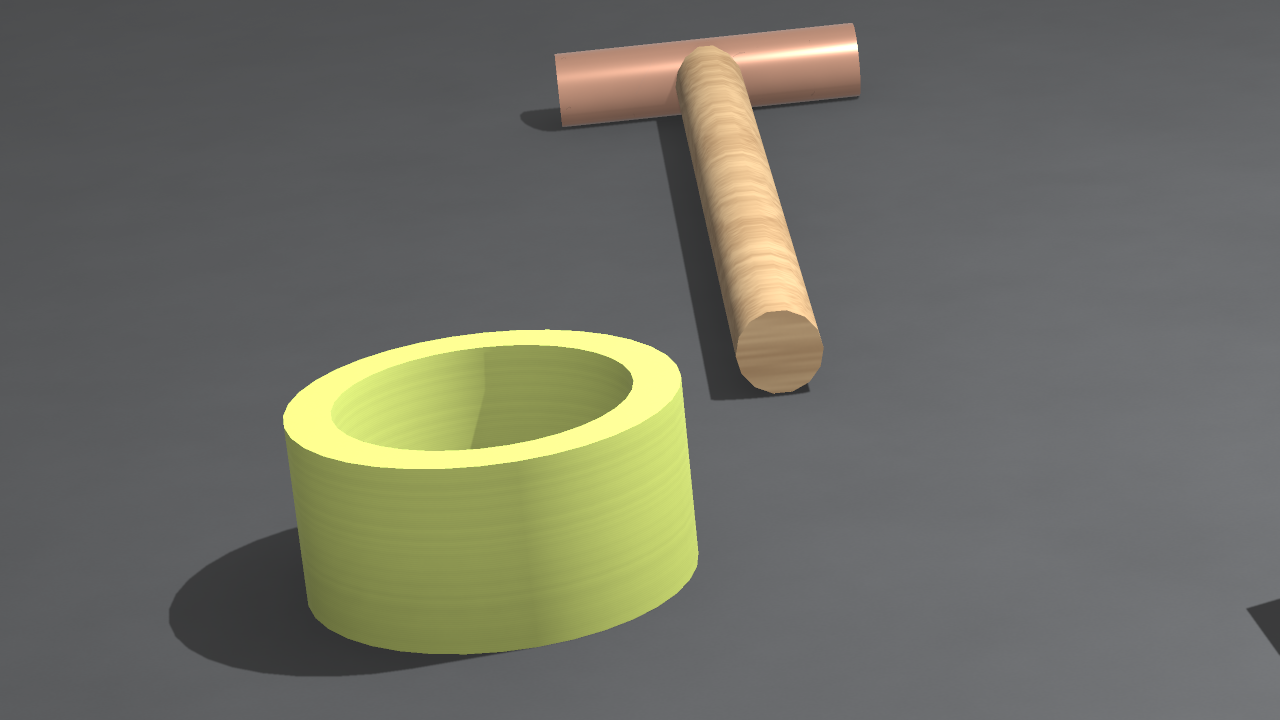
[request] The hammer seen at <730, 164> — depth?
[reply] Around 1.141 metres.
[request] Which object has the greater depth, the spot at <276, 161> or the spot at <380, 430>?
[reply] The spot at <276, 161>.
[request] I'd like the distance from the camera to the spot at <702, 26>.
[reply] Around 1.428 metres.
